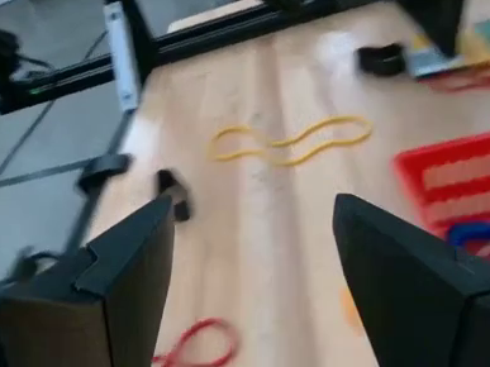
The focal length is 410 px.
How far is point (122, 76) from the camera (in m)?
0.55
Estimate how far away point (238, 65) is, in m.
0.53
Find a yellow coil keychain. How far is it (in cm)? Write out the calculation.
Location: (345, 119)
Endpoints: (209, 151), (369, 136)
Span in the image = √((369 − 209)² + (151 − 136)²) = 161 px
True span ≈ 14.6 cm
Distance = focal length × true span ÷ span in the image = 410 × 14.6 ÷ 161 = 37.2 cm
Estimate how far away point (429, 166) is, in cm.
22.7
